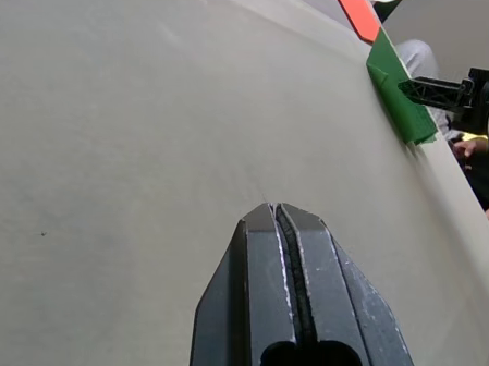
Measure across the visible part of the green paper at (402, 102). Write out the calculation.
Physical span ≈ 12.5 cm
Opposite edges: (372, 46), (423, 142)
Apparent span = √((423 − 372)² + (142 − 46)²) = 109 px
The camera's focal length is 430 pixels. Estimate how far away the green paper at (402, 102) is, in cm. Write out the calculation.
Distance from the camera = focal length × physical span ÷ apparent span = 430 × 12.5 ÷ 109 = 49.3 cm
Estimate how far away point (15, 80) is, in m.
0.150
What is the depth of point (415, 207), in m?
0.398
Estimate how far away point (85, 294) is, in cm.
13.4
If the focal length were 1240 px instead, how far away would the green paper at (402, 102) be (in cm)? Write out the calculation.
Distance from the camera = focal length × physical span ÷ apparent span = 1240 × 12.5 ÷ 109 = 142.2 cm
